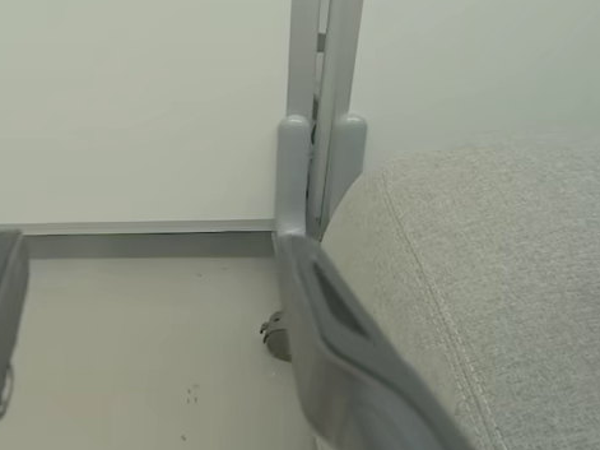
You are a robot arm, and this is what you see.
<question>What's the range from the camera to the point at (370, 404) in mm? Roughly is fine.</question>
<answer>84 mm.</answer>
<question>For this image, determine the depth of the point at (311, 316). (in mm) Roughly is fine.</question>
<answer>95 mm.</answer>
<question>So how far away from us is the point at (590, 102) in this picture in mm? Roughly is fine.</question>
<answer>856 mm.</answer>
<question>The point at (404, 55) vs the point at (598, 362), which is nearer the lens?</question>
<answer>The point at (598, 362).</answer>
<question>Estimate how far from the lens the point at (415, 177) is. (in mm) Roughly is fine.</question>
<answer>504 mm.</answer>
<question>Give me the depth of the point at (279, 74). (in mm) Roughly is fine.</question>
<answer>781 mm.</answer>
